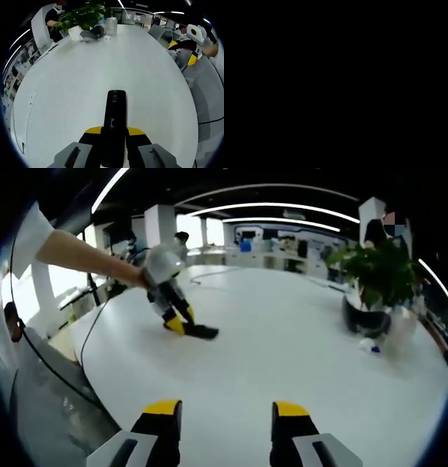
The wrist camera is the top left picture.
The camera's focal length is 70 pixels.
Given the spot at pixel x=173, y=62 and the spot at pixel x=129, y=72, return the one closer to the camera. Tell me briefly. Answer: The spot at pixel x=129, y=72 is in front.
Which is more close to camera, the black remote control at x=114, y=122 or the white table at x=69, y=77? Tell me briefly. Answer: The black remote control sits closer.
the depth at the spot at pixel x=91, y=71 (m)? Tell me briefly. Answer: About 0.204 metres from the camera.
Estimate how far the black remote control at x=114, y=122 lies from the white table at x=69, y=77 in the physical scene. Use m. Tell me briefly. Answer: Somewhere around 0.187 metres.
